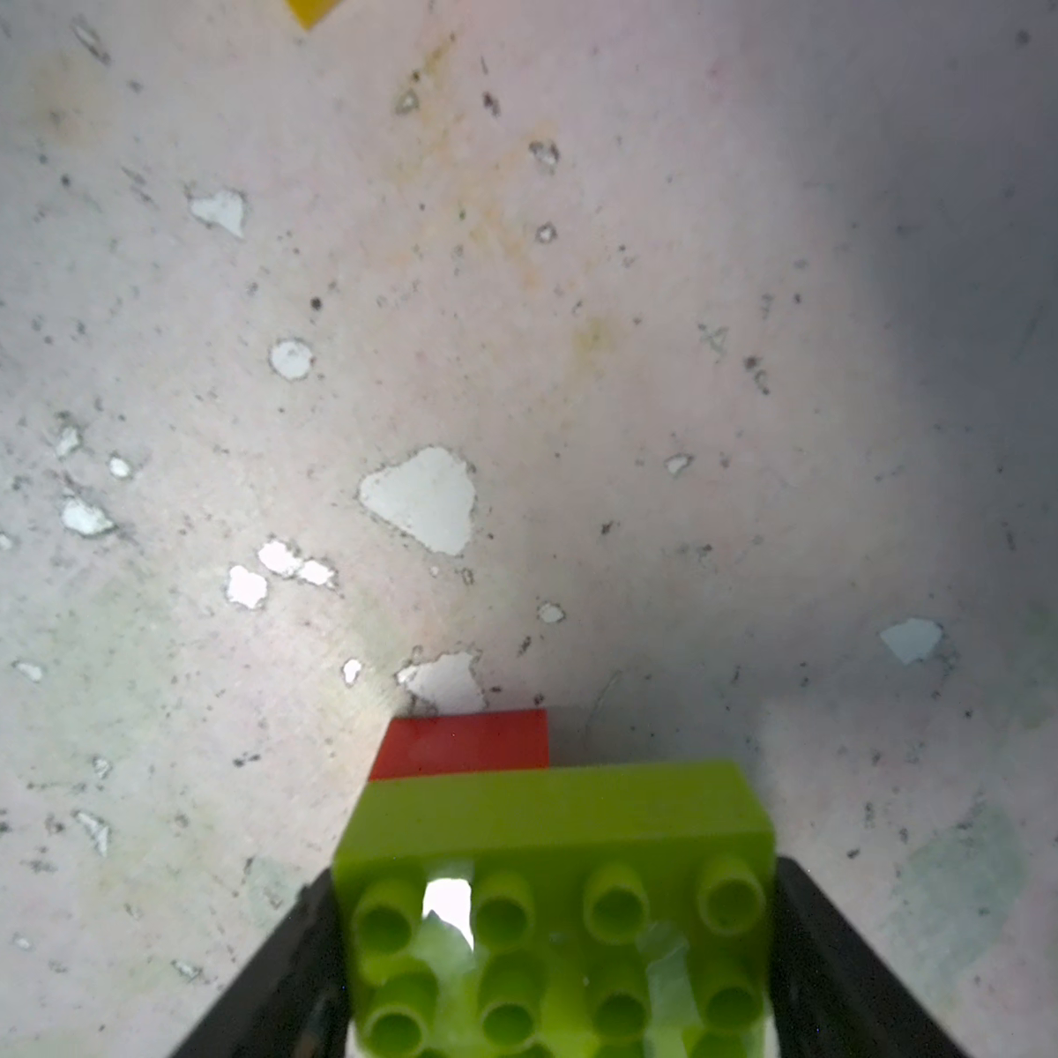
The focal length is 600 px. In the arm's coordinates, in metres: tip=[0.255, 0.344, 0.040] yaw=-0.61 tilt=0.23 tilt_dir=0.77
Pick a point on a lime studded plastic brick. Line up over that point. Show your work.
Lime studded plastic brick: at (553, 906)
Where the gripper would land: (546, 885)
Gap right in the picture ≈ 0.000 m
Gap up in the picture ≈ 0.007 m (measured in the arm's xy plane; from this camera angle, the point appears below the landing spot)
Picture right, in the arm's axes = (cos(yaw), sin(yaw)) = (cos(-0.61), sin(-0.61)) = (0.820, -0.573)
Picture up, in the arm's axes = (-sin(yaw), cos(yaw)) = (0.573, 0.820)
Move = gap right * picture right + gap up * picture up = 0.000 * (0.820, -0.573) + 0.007 * (0.573, 0.820) = (0.004, 0.006) m
Target = tip + move = (0.255, 0.344) + (0.004, 0.006) = (0.259, 0.350) m
Length of the move = sqrt(0.004^2 + 0.006^2) = 0.007 m
Lined up already (within 0.02 m)? 0.007 < 0.02, so yes
